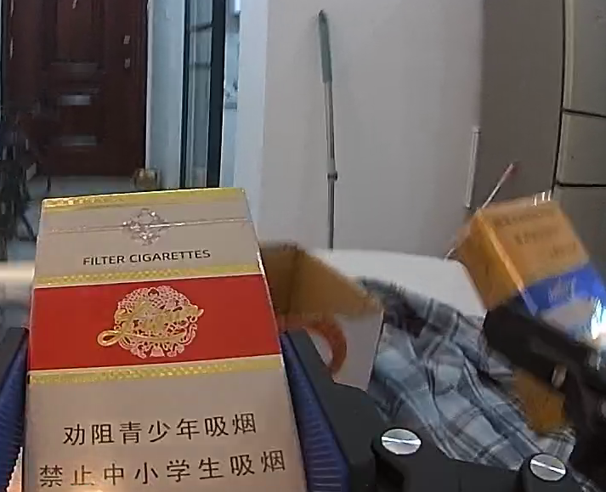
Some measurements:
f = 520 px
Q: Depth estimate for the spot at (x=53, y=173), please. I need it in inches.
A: 151.1 inches
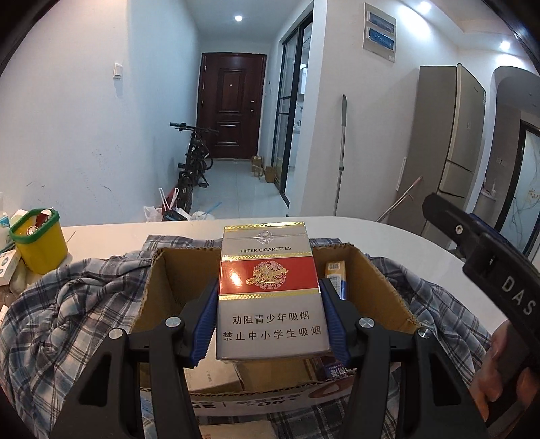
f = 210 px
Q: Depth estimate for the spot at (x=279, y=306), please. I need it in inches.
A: 3.9 inches
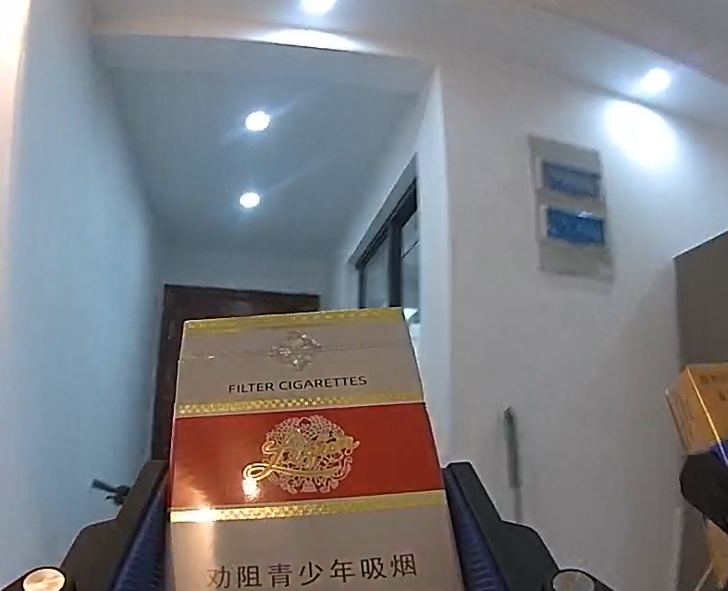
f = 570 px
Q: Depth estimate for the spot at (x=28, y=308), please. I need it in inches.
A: 57.0 inches
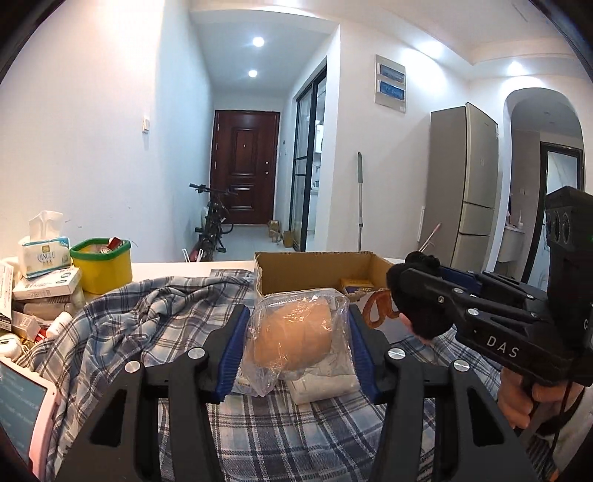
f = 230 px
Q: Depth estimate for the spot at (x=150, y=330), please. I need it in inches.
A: 9.7 inches
